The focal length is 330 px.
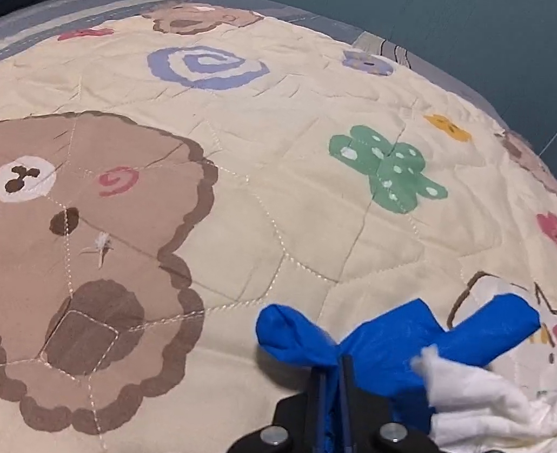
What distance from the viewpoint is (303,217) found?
0.17 metres

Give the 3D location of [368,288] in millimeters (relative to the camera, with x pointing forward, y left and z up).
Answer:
(151, -43, -29)

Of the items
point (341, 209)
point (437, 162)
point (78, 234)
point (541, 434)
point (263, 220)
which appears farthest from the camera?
point (437, 162)

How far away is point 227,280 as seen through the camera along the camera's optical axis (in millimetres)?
135

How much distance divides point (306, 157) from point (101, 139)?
0.431ft

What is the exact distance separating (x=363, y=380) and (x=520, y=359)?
0.11 meters

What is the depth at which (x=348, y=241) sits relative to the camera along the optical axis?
0.17 metres

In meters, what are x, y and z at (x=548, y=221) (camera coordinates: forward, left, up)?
(0.273, -0.287, 0.020)

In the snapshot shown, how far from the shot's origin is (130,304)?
11.6 cm

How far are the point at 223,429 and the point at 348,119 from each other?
0.25m

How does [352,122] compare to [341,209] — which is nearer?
[341,209]

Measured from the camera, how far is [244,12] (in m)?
0.47

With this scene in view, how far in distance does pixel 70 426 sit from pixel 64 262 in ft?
0.22

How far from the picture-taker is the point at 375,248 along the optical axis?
6.74 inches

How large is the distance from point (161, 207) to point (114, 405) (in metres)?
0.09

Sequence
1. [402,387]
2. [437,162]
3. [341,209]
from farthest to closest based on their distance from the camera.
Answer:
1. [437,162]
2. [341,209]
3. [402,387]

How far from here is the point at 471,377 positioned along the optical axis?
80 millimetres

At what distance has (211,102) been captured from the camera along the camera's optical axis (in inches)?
9.30

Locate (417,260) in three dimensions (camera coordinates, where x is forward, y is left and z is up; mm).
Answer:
(174, -77, -18)

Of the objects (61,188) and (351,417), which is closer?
(351,417)

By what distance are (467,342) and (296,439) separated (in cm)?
7.8

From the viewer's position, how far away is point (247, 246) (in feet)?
0.49

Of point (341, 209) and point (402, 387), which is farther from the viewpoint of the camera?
point (341, 209)
